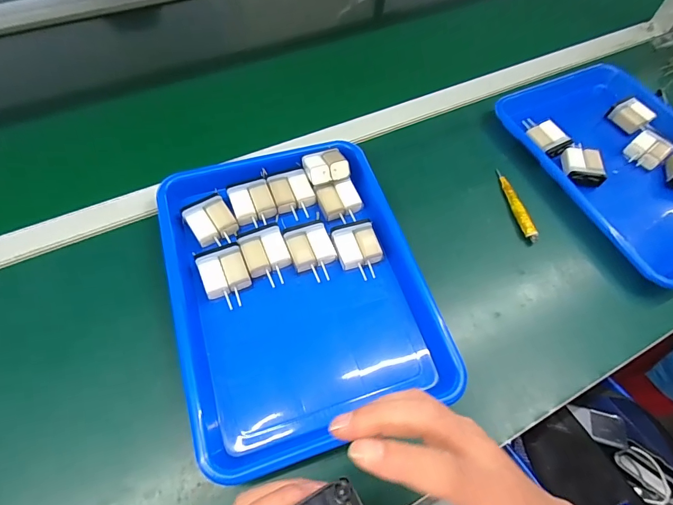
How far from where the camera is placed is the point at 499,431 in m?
0.385

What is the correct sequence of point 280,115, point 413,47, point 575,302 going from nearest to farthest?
point 575,302, point 413,47, point 280,115

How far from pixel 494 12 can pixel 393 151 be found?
29.57 inches

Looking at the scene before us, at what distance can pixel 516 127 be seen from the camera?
1.846 ft

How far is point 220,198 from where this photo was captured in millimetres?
457

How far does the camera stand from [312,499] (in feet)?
0.676

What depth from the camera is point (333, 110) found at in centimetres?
139.1

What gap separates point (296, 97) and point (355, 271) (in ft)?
3.564

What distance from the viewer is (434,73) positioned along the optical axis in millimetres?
1205

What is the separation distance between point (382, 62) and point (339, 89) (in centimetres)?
17.1

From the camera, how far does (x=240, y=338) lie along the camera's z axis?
39.5 cm

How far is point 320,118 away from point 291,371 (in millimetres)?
1185

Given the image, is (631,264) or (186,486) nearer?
(186,486)

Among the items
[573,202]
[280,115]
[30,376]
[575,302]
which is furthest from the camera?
[280,115]

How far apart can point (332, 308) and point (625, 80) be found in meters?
0.592

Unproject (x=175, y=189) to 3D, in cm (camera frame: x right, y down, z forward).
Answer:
(-18.3, -7.2, 45.7)

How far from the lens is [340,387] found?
39.1 centimetres

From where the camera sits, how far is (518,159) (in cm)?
55.5

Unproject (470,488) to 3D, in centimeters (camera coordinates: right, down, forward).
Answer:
(6.4, 11.3, 19.0)

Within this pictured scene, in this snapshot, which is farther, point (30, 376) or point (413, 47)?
point (413, 47)

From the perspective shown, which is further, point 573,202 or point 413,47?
point 413,47

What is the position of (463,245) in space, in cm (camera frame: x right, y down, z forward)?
(15.6, -0.8, 48.9)

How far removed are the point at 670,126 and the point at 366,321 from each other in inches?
21.36
